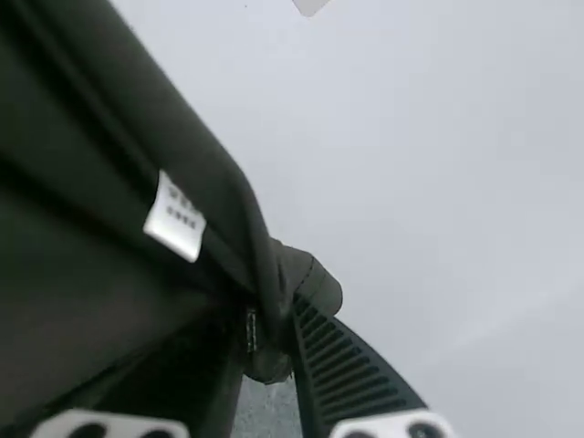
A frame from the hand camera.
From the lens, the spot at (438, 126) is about 19 inches away.
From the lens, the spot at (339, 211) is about 21 inches away.
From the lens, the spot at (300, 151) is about 20 inches away.
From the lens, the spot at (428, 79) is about 18 inches away.
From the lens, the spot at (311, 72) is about 20 inches away.
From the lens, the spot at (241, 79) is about 19 inches away.
